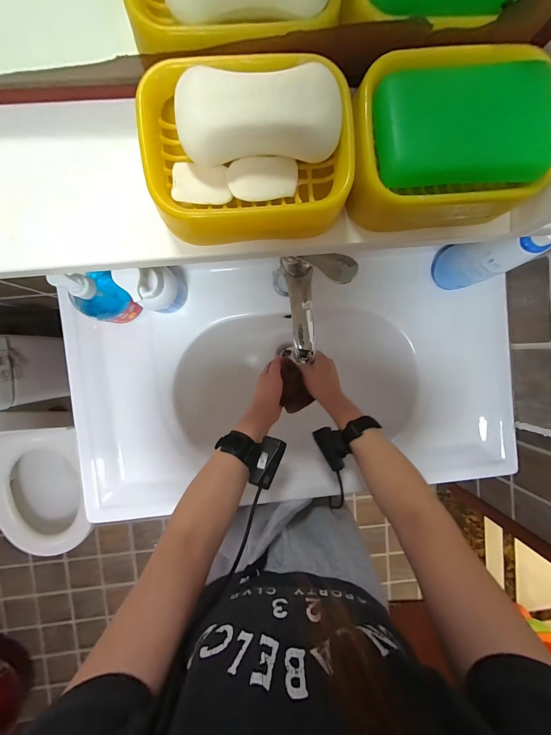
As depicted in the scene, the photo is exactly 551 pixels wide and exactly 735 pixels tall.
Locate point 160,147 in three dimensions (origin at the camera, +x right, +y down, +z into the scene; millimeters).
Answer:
(-67, -129, 165)

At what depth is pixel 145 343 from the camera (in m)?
0.523

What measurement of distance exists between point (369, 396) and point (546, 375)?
30.6cm

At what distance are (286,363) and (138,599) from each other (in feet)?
1.195

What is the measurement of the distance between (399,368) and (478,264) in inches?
8.93

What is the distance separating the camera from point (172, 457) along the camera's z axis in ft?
1.761

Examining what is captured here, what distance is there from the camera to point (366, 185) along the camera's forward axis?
0.173 metres

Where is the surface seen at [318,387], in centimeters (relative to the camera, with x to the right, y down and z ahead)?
(7.8, 3.7, 51.0)

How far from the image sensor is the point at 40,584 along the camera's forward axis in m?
1.334

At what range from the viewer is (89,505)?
1.659 feet

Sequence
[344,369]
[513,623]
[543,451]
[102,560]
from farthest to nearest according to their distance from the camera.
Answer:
[102,560]
[543,451]
[344,369]
[513,623]

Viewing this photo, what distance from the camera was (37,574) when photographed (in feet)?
4.380

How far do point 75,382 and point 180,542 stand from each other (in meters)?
0.345

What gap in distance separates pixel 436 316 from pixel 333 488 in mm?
394

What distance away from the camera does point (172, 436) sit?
1.768 ft

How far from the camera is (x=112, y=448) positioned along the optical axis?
51.2 centimetres

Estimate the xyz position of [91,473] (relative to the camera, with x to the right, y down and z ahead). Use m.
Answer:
(-0.328, 0.190, 0.505)

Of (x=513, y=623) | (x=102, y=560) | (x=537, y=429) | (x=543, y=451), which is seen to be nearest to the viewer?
(x=513, y=623)

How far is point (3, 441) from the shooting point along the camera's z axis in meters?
0.901

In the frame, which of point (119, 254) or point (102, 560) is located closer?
point (119, 254)

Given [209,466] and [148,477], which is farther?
[148,477]

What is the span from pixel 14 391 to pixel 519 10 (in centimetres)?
87.4

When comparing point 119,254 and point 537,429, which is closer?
point 119,254
